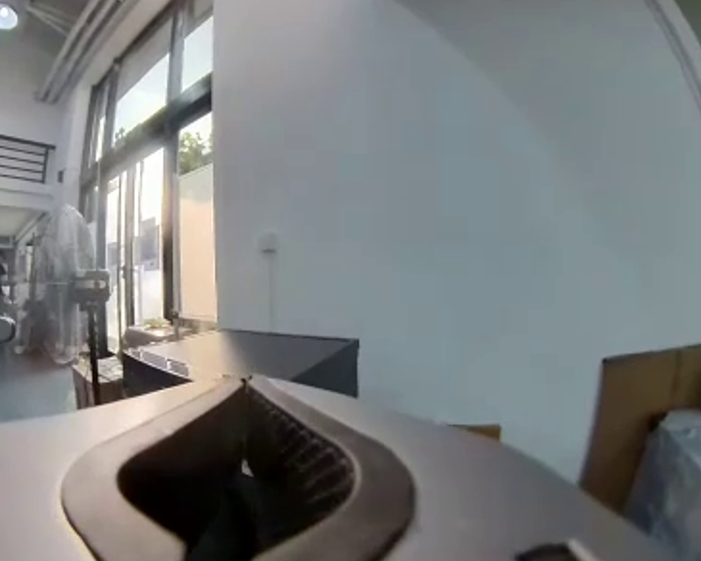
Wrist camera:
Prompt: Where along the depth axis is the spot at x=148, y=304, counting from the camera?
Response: Looks like 235 centimetres.

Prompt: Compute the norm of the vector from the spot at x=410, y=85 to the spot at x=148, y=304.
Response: About 273 centimetres apart.

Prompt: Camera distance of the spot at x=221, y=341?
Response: It's roughly 97 centimetres from the lens.

